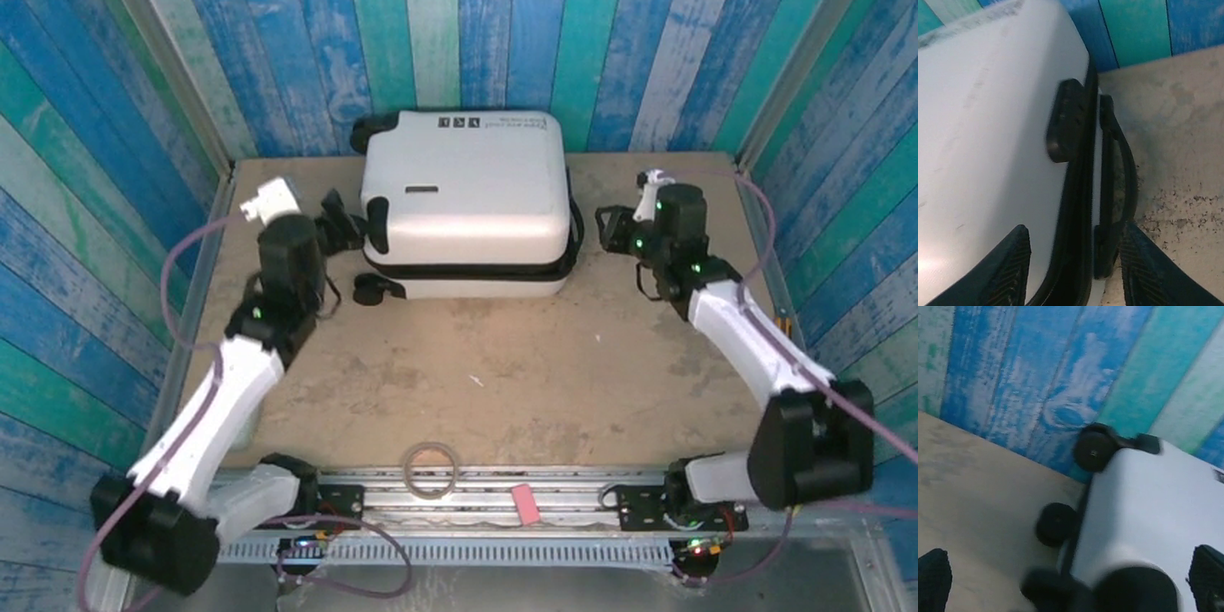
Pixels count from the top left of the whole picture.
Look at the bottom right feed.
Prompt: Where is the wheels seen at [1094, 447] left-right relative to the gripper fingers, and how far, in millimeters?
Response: 31 mm to the right

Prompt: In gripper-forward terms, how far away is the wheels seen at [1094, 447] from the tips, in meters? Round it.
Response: 0.28 m

